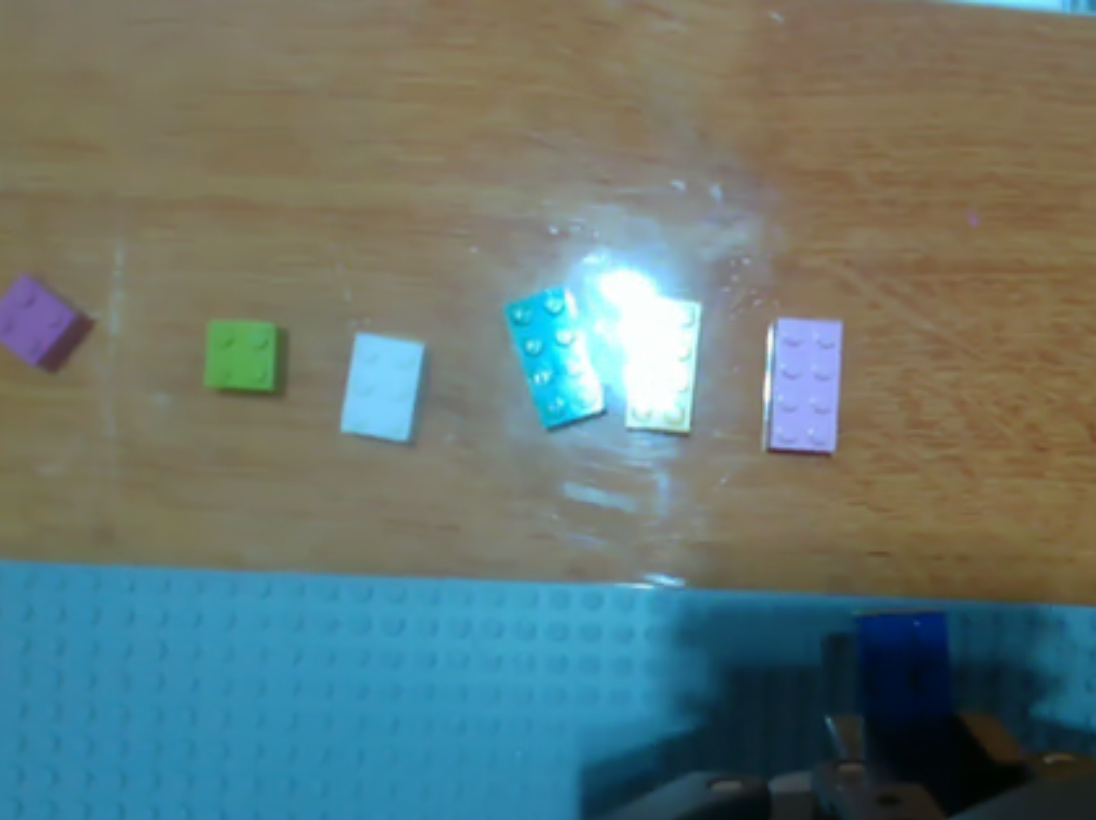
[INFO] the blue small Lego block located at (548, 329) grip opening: 1.6 cm
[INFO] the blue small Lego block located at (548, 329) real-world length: 3.1 cm
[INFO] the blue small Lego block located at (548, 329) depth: 28.4 cm
